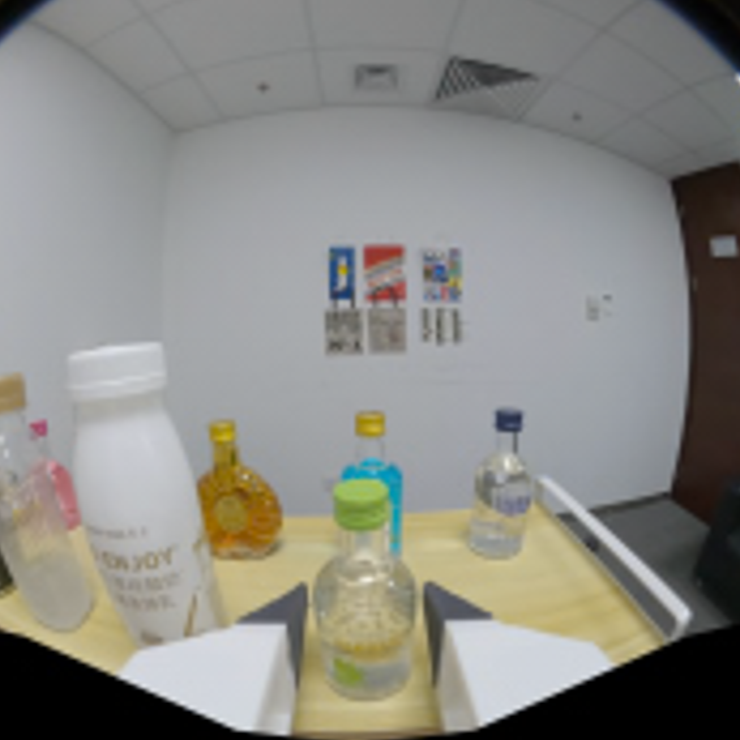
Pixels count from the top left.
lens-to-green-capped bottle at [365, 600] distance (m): 0.11
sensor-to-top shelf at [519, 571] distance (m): 0.20
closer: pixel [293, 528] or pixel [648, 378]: pixel [293, 528]
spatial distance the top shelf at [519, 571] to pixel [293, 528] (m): 0.17
